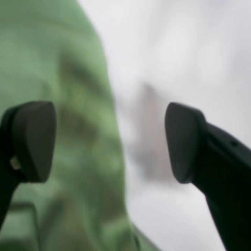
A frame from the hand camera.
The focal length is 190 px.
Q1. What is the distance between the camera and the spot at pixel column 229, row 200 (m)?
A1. I'd say 0.068 meters.

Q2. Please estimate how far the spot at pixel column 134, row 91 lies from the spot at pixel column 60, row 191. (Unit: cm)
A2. approx 9.7 centimeters

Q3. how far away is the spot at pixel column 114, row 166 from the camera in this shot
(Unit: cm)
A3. Approximately 14.6 centimeters.

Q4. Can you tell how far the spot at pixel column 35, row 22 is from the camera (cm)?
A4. Somewhere near 14.8 centimeters.

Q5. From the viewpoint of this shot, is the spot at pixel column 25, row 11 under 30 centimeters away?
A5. yes

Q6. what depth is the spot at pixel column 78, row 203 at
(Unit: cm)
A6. It's about 14.6 centimeters away.

